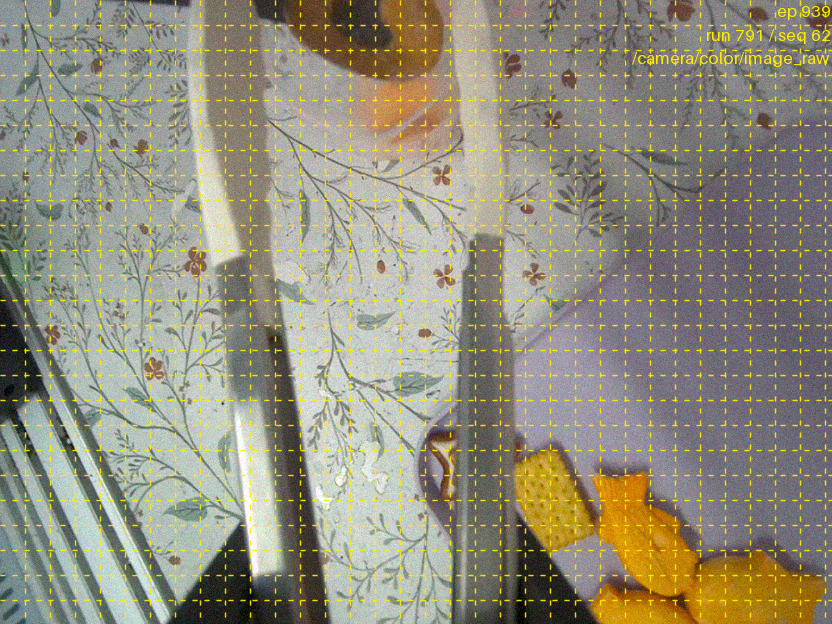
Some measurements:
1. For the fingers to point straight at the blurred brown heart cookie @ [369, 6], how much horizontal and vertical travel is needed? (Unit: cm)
The move is 0.6 cm to the left and 10.0 cm up.
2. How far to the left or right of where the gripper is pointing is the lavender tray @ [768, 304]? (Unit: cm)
Around 21.4 cm to the right.
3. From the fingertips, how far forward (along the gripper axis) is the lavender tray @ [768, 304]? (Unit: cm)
Looks like 14.7 cm.
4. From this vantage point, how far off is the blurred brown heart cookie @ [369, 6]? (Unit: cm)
Somewhere near 14.0 cm.
